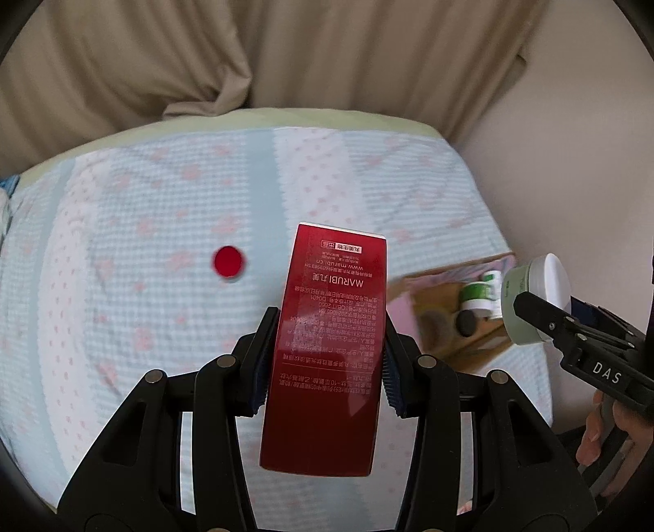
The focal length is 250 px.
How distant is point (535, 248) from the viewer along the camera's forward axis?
0.626 meters

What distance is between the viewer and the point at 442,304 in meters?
0.450

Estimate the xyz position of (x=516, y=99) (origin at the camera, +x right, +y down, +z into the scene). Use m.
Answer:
(0.670, -0.548, 0.572)

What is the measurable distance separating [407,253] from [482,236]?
0.837 ft

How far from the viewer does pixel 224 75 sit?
0.474m

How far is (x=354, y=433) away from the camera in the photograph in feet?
0.241

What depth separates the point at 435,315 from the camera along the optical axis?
43.8cm

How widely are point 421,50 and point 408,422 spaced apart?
3.041ft

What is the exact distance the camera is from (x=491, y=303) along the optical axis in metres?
0.424

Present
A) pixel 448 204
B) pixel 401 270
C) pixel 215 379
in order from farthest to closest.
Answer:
pixel 448 204, pixel 401 270, pixel 215 379

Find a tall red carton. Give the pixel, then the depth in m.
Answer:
[327, 344], 0.086 m

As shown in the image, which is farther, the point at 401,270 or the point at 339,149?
the point at 339,149

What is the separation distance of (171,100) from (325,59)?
436mm

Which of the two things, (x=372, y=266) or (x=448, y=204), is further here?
(x=448, y=204)

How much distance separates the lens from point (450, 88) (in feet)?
2.092

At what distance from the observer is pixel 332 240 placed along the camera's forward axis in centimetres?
10.8

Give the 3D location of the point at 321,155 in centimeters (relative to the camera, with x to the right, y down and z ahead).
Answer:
(-1.2, -23.8, 57.5)

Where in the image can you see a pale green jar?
[518,323]

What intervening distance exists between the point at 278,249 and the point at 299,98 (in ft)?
1.614
